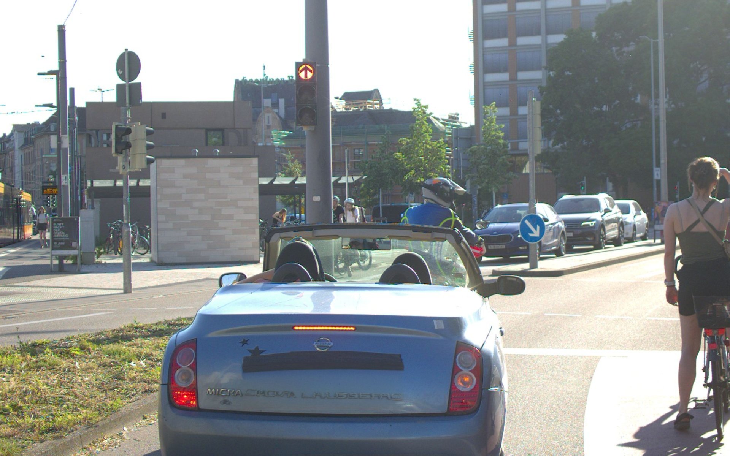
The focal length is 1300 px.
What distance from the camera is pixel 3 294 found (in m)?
24.0

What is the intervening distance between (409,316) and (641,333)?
9.76 meters

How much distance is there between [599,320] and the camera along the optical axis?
1694cm

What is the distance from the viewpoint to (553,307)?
62.1 ft

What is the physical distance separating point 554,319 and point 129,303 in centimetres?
801

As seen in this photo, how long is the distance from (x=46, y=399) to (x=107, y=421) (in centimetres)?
104

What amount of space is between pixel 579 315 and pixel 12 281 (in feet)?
45.5

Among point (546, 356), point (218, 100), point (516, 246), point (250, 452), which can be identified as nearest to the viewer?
point (250, 452)

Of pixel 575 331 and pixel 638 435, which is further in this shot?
pixel 575 331

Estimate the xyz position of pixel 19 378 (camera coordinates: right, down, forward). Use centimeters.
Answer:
(-272, 122, 1033)

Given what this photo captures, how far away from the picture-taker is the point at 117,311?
19830 millimetres

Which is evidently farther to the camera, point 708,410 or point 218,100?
point 218,100

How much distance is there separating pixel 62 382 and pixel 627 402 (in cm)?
436

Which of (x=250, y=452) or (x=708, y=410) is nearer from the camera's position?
(x=250, y=452)

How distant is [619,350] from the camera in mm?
13666

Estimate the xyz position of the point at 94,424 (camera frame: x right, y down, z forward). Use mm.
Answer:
(-1726, 1287, 8381)

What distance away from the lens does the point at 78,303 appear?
868 inches

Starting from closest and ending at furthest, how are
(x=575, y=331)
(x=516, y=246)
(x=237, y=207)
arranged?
(x=575, y=331) < (x=516, y=246) < (x=237, y=207)

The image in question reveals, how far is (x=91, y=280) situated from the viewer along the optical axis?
27102 mm

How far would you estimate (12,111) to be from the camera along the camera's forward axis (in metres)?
57.5

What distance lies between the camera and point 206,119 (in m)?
72.2

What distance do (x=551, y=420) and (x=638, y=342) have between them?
554 cm

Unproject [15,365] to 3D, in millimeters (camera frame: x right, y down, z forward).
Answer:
(-2882, 1172, 10832)
